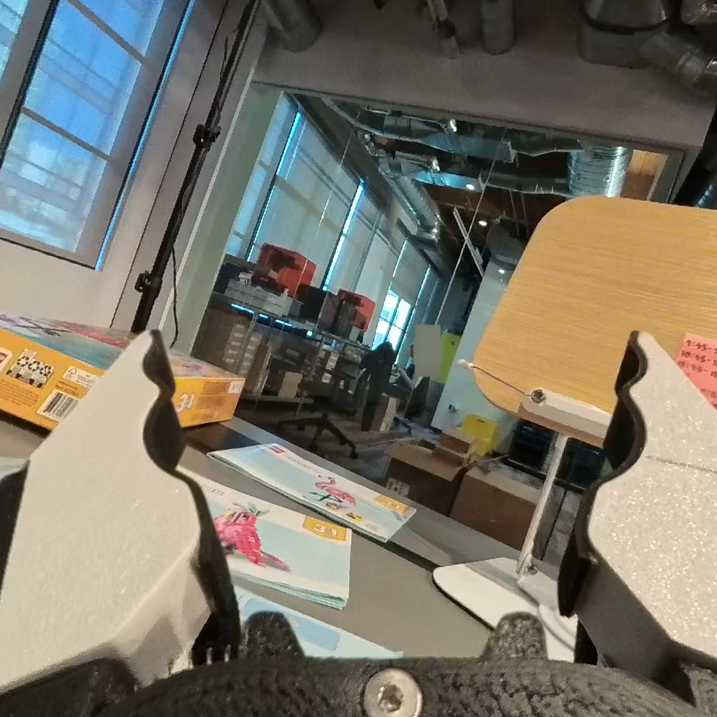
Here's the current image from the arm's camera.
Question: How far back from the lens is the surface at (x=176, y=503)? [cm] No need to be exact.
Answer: 8 cm

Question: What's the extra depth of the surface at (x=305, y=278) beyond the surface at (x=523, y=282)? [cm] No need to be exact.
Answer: 423 cm

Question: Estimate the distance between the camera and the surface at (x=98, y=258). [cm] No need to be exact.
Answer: 345 cm

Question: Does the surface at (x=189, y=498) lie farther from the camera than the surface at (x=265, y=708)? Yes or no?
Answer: yes

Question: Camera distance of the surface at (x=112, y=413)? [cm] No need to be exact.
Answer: 10 cm

